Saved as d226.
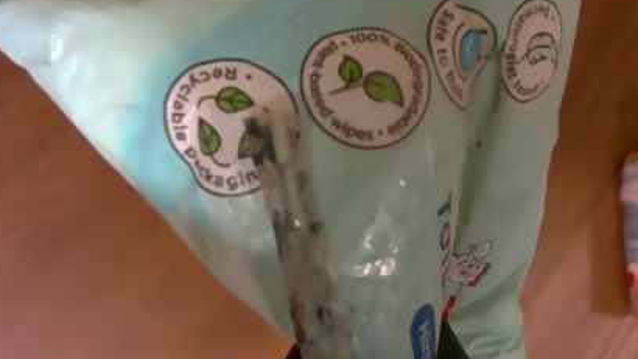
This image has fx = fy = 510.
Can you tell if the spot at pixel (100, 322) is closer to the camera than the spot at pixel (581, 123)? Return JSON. {"estimate": true}
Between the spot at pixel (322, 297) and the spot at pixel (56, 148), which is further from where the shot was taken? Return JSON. {"estimate": "spot at pixel (56, 148)"}
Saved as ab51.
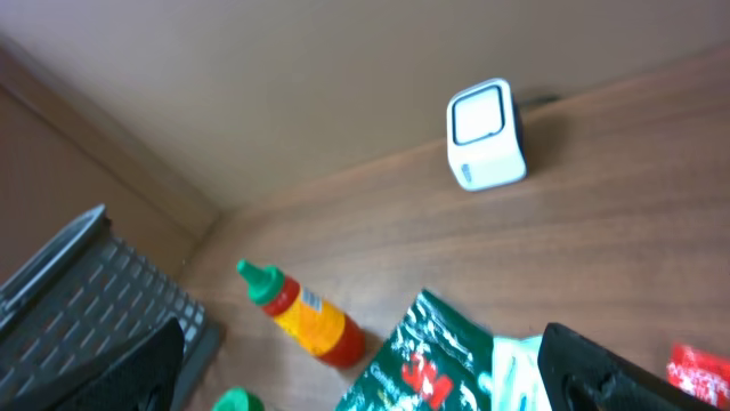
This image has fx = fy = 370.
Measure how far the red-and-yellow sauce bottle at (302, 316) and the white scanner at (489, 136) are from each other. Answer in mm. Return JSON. {"estimate_mm": 316}
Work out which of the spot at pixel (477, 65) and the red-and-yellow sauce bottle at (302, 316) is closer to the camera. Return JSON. {"estimate": "red-and-yellow sauce bottle at (302, 316)"}
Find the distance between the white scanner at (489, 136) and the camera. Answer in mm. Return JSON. {"estimate_mm": 472}
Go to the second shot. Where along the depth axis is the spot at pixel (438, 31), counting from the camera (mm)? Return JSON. {"estimate_mm": 522}
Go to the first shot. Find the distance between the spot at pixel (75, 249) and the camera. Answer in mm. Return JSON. {"estimate_mm": 138}
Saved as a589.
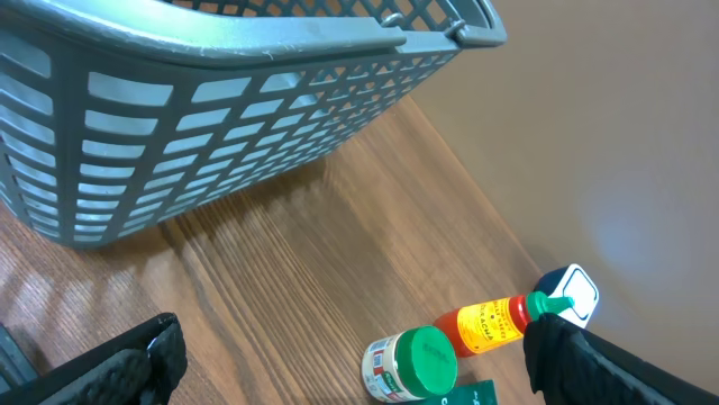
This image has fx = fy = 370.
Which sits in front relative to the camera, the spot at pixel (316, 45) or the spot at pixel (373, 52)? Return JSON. {"estimate": "spot at pixel (316, 45)"}
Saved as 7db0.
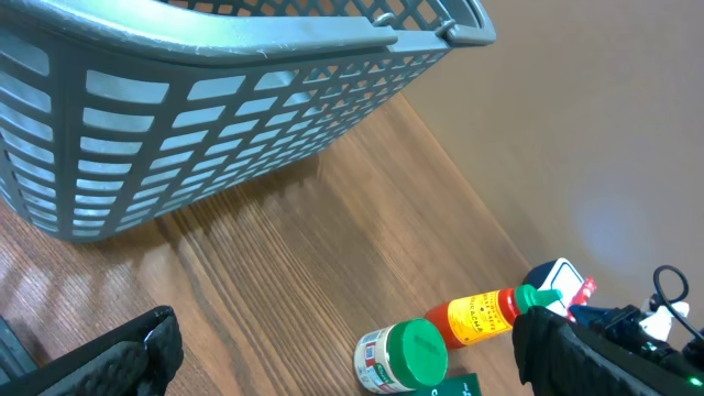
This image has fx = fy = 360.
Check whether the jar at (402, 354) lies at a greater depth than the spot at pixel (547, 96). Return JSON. {"estimate": false}
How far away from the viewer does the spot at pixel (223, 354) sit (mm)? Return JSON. {"estimate_mm": 323}
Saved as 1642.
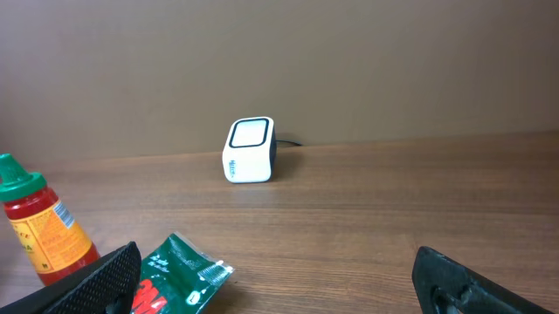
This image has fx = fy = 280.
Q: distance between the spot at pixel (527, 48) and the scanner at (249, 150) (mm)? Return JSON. {"estimate_mm": 515}
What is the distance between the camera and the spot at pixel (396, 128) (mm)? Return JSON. {"estimate_mm": 594}
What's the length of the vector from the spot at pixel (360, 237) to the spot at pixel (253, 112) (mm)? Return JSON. {"estimate_mm": 375}
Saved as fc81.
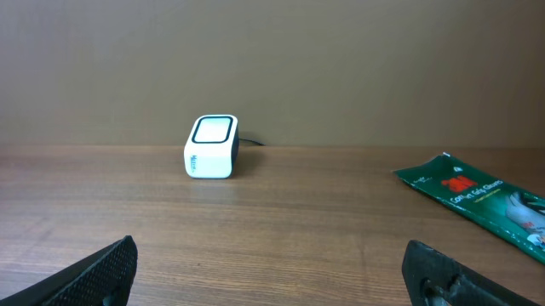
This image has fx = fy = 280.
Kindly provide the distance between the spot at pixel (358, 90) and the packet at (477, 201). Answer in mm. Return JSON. {"estimate_mm": 289}
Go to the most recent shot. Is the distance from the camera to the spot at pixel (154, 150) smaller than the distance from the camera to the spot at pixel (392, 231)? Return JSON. {"estimate": false}
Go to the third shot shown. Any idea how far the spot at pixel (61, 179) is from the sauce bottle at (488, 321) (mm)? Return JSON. {"estimate_mm": 427}
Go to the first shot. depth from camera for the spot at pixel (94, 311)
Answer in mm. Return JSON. {"estimate_mm": 140}
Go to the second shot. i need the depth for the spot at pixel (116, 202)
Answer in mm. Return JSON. {"estimate_mm": 917}
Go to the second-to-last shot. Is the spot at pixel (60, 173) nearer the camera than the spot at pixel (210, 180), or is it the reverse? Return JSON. {"estimate": "spot at pixel (210, 180)"}
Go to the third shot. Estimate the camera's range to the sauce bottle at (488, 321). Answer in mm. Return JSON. {"estimate_mm": 438}
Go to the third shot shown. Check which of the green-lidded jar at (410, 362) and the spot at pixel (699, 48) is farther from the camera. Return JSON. {"estimate": "spot at pixel (699, 48)"}
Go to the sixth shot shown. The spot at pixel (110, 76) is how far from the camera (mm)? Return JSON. {"estimate_mm": 623}
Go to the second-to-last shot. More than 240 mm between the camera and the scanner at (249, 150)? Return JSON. {"estimate": true}
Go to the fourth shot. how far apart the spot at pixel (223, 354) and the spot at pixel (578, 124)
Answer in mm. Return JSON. {"estimate_mm": 687}
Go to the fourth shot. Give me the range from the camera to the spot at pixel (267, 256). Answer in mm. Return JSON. {"estimate_mm": 399}
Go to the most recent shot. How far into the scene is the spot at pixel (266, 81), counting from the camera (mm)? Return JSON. {"estimate_mm": 586}
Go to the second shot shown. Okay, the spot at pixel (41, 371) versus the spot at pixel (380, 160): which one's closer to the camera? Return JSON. {"estimate": "spot at pixel (41, 371)"}
